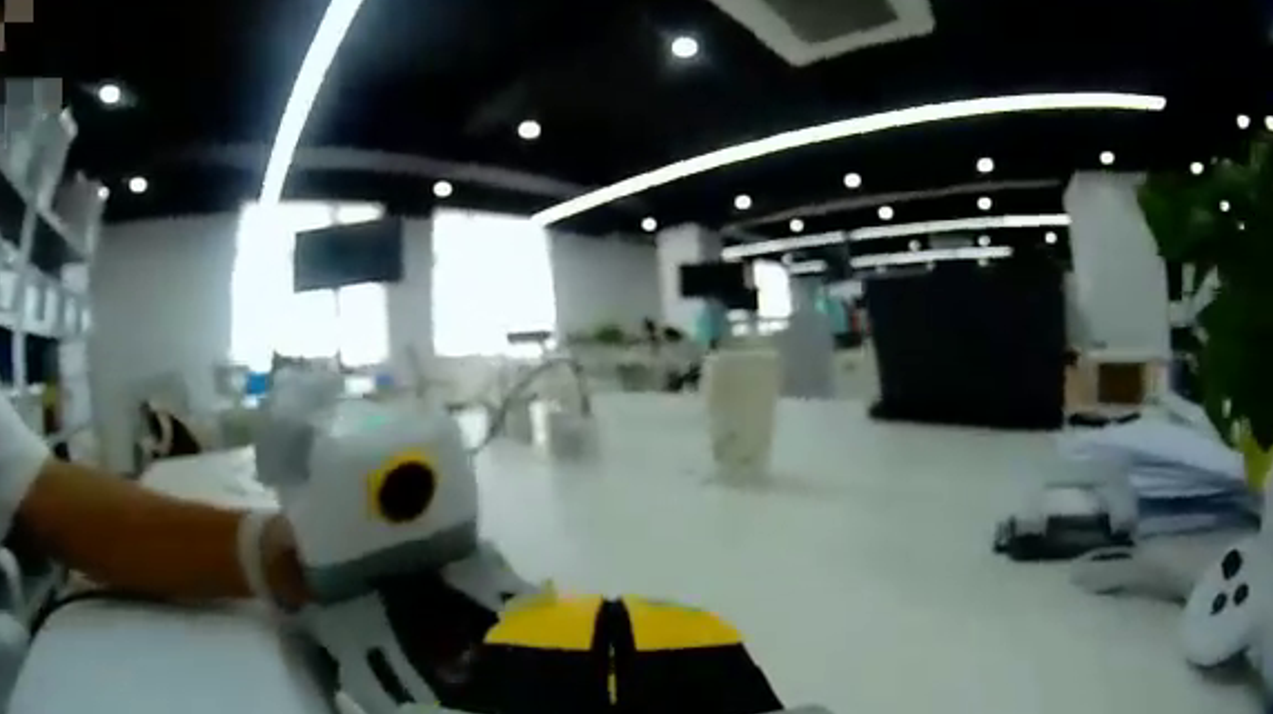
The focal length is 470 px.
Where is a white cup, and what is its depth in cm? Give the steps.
Location: (737, 377)
Opposite edges: (708, 415), (773, 415)
Span in pixels = 773 - 708 = 65 px
True span ≈ 6.1 cm
Distance = focal length * true span / span in pixels = 470 * 6.1 / 65 = 44.1 cm
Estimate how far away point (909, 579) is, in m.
0.22
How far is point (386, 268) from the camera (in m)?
2.08
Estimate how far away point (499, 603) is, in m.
0.16
